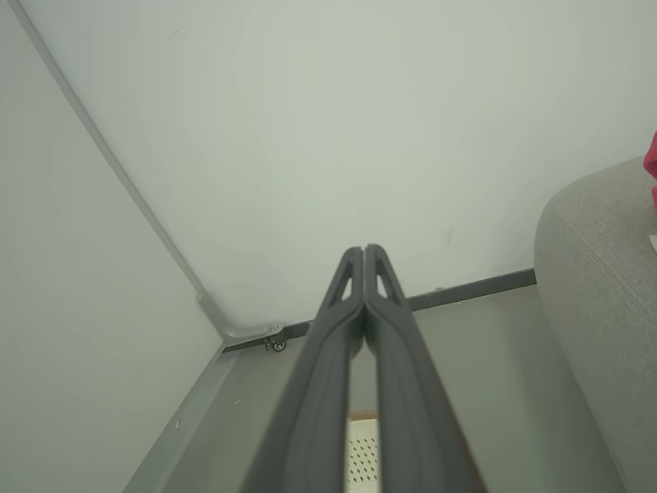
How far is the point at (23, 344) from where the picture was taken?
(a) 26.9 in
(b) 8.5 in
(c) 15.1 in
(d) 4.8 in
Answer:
(a)
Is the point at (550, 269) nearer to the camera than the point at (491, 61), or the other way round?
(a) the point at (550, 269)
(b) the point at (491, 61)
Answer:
(a)
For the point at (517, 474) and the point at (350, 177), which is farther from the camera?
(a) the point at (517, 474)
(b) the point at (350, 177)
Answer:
(b)
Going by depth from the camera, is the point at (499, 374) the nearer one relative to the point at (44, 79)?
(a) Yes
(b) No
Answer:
(a)
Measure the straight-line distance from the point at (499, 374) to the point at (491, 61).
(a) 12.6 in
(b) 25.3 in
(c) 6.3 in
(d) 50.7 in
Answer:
(b)
